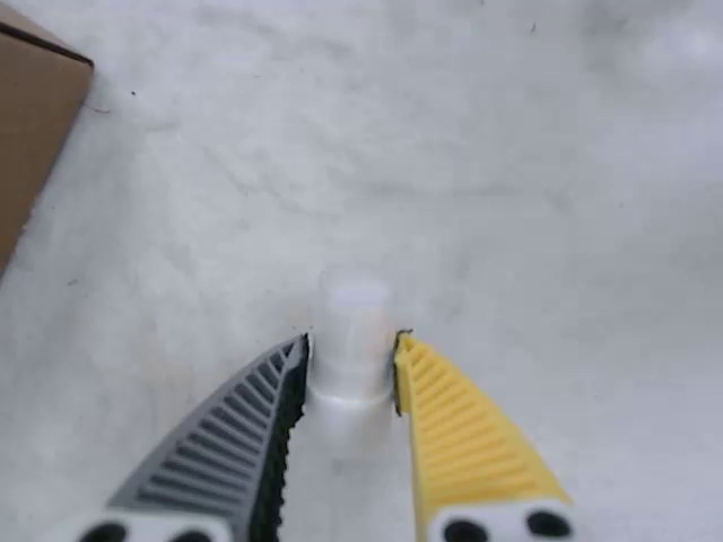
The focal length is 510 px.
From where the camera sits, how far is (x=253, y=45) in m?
0.16

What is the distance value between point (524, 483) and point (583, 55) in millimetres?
123

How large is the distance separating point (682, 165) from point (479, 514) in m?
0.12

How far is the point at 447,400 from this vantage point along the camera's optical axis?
0.11 m

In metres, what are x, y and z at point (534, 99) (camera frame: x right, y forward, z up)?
(0.052, 0.151, 0.051)

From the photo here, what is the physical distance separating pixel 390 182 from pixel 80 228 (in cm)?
10.7

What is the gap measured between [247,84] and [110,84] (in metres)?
0.05

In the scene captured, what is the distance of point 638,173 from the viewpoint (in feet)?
0.49

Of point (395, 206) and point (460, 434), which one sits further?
point (395, 206)

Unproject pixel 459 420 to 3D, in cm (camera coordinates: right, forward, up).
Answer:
(1.9, 10.0, -2.9)

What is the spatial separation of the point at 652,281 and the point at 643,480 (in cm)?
6.0

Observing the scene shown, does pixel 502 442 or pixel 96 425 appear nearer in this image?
pixel 502 442

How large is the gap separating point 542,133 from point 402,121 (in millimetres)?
42

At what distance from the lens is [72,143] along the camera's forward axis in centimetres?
17.4

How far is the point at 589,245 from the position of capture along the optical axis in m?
0.15

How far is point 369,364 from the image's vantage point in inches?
4.73

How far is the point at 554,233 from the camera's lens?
153 mm

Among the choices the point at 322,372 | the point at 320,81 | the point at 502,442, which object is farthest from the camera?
the point at 320,81

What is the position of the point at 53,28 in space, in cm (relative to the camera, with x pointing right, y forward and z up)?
(-10.3, 17.1, 8.2)

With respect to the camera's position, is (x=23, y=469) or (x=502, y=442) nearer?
(x=502, y=442)

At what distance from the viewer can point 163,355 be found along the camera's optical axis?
174 mm

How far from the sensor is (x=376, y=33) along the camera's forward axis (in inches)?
6.18

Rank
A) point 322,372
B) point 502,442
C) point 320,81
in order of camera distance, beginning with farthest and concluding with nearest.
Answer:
1. point 320,81
2. point 322,372
3. point 502,442
